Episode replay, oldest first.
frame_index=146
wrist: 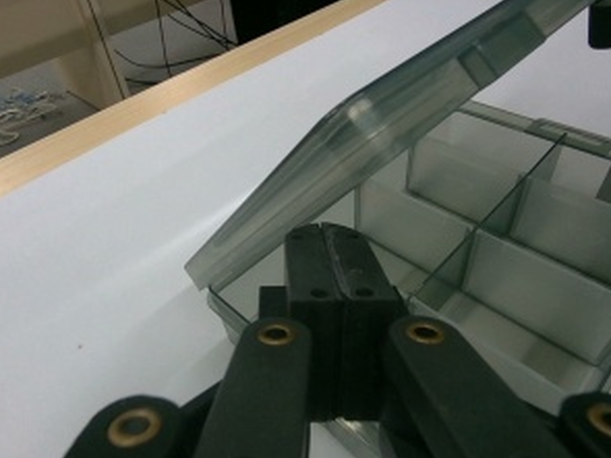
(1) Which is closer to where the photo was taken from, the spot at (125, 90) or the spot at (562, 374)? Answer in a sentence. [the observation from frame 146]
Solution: Out of the spot at (125, 90) and the spot at (562, 374), closest to the camera is the spot at (562, 374).
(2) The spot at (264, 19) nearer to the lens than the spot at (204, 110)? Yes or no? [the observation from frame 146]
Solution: no
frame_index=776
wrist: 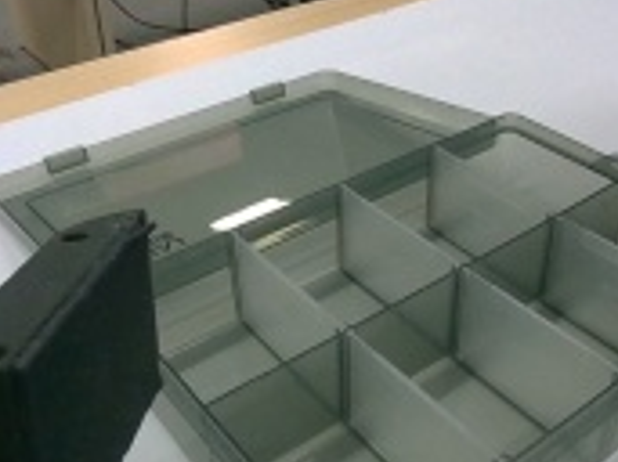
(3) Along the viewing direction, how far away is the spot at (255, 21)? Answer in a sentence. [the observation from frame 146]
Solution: The camera sees the spot at (255, 21) at a depth of 1.483 m.
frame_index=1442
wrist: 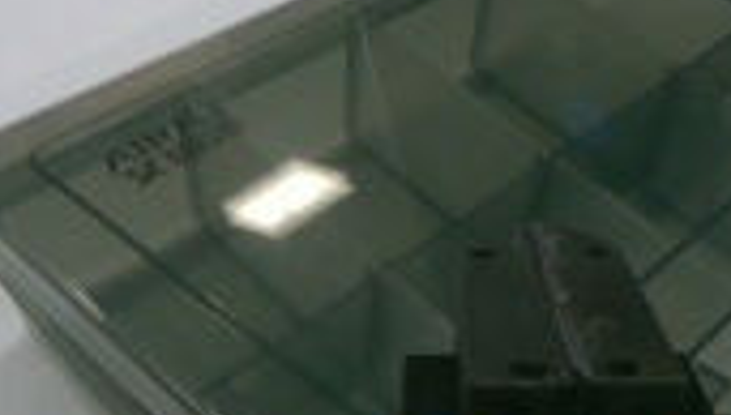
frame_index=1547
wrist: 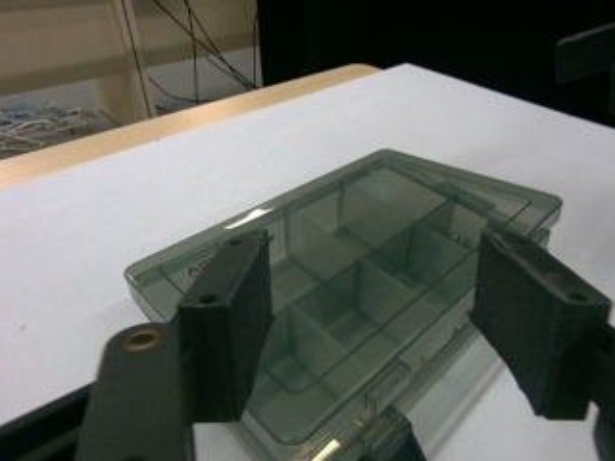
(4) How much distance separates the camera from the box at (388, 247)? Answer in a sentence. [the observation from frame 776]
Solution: The estimated depth of the box at (388, 247) from the camera is 0.283 m.
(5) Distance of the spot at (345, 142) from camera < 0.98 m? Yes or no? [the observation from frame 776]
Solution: yes
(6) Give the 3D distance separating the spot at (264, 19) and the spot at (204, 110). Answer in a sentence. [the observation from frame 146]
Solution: Between the spot at (264, 19) and the spot at (204, 110), the distance is 1.248 m.
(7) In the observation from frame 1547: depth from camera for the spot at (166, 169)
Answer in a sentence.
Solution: The spot at (166, 169) is at a depth of 0.374 m.
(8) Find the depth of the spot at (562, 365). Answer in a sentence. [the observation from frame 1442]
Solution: In camera coordinates, the spot at (562, 365) has a depth of 0.080 m.
